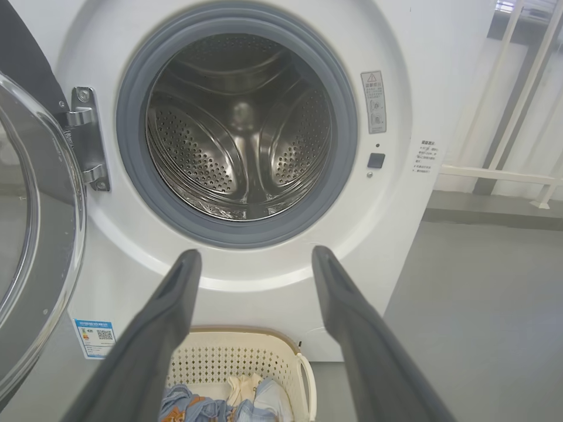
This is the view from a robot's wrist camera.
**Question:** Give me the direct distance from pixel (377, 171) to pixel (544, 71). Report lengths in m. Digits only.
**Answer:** 1.246

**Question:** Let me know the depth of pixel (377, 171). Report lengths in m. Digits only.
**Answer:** 0.427

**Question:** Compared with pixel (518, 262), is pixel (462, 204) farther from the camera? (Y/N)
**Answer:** Y

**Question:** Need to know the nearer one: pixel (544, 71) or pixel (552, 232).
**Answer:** pixel (544, 71)

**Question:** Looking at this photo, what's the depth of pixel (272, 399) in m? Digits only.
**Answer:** 0.460

